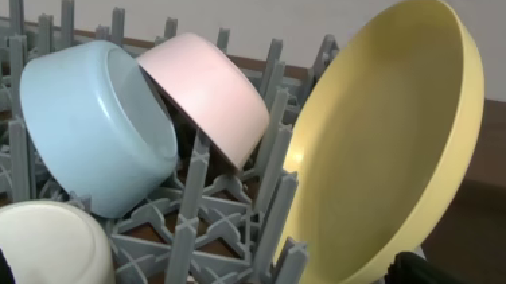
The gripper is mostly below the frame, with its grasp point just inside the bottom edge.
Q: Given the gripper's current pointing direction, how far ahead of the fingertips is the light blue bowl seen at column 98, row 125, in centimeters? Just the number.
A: 14.4
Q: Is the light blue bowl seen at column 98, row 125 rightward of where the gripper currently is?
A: No.
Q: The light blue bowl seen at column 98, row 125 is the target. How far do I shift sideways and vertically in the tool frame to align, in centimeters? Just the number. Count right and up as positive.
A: -5.5, -3.8
